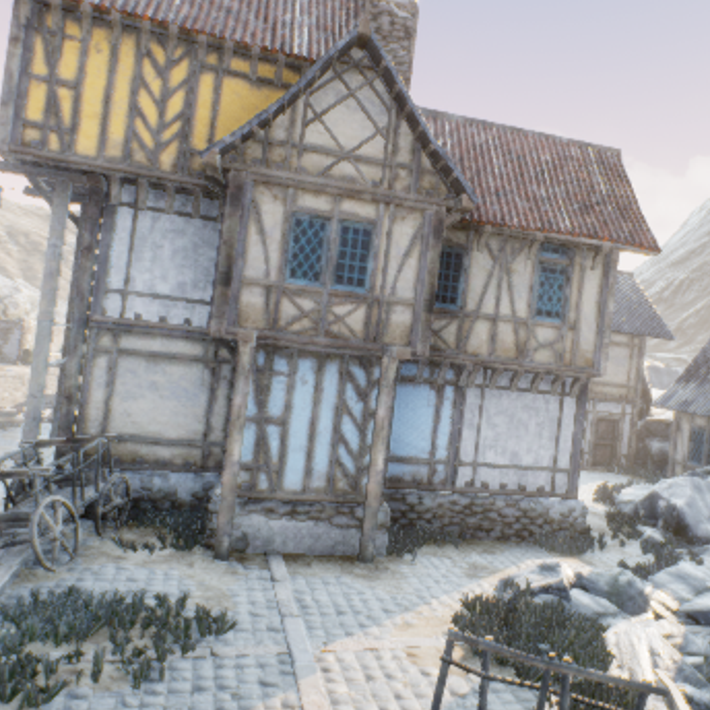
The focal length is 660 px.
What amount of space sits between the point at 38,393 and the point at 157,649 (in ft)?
25.0

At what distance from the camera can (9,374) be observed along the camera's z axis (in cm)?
4539

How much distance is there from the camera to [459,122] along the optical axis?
16.0 m

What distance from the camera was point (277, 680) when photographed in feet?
27.1

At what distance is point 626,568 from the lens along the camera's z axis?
41.7 ft

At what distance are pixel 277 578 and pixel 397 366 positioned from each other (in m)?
4.44

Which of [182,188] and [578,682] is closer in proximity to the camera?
[578,682]

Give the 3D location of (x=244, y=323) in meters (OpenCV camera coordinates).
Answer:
(-1.93, -0.61, 12.62)

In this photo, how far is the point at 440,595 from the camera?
37.1 feet

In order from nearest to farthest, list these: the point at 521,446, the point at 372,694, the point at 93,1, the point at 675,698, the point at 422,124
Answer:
the point at 675,698 < the point at 372,694 < the point at 422,124 < the point at 93,1 < the point at 521,446

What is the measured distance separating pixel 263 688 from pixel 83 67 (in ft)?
38.4

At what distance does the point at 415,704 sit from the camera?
7.80m

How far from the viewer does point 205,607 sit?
958cm

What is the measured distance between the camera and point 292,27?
14659mm

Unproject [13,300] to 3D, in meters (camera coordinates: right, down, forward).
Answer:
(-27.50, -4.66, 59.39)

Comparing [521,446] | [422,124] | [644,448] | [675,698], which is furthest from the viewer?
[644,448]

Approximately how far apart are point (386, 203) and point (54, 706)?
921 cm

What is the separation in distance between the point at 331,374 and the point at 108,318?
4.86 metres

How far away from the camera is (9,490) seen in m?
12.7

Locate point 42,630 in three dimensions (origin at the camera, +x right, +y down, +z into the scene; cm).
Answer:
(-378, 340, 902)

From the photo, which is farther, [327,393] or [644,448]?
[644,448]

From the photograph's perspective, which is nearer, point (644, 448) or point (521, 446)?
point (521, 446)

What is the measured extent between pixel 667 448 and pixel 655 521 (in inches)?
415
